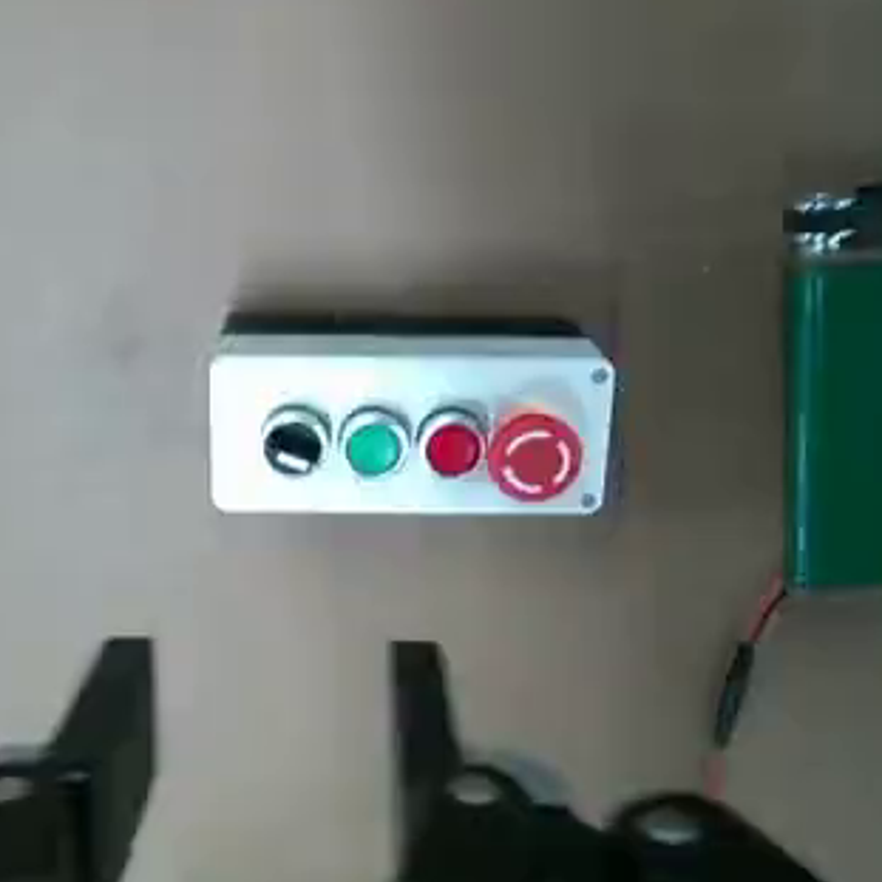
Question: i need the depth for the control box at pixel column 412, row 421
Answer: 46.4 cm from the camera.

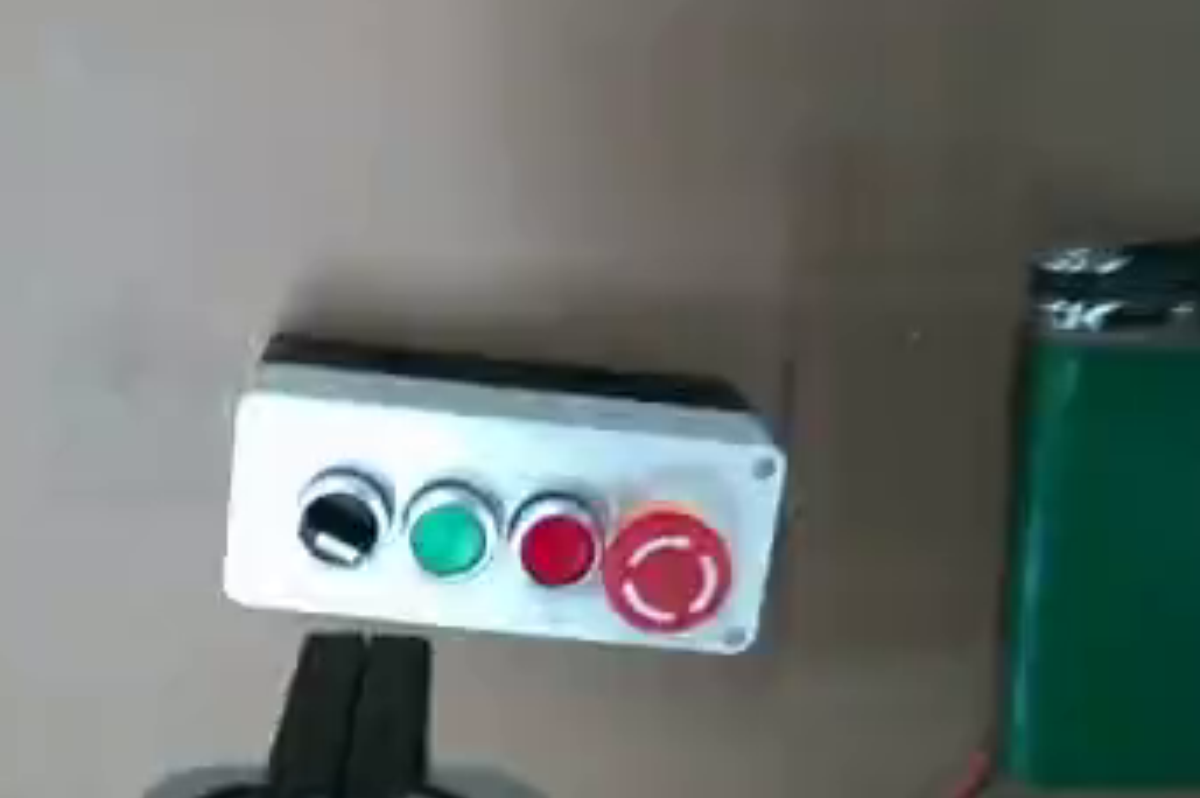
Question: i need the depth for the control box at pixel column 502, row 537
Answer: 41.9 cm from the camera.

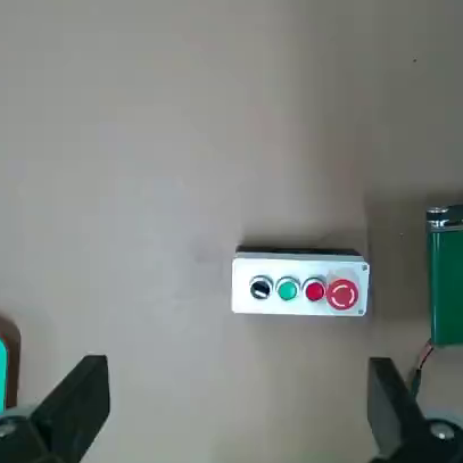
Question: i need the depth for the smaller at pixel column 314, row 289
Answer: 54.0 cm from the camera.

